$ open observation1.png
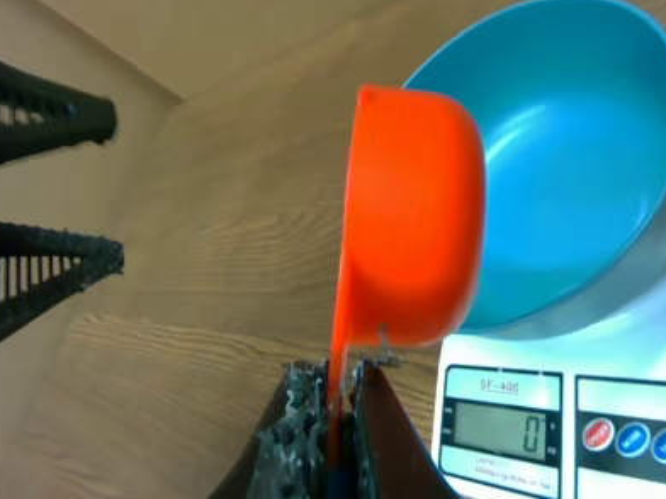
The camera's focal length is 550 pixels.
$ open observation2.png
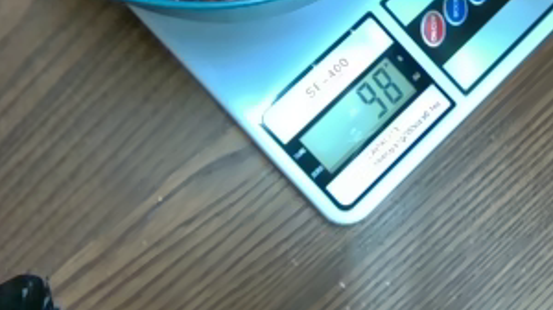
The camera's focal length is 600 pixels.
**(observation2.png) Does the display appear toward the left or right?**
right

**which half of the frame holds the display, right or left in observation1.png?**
right

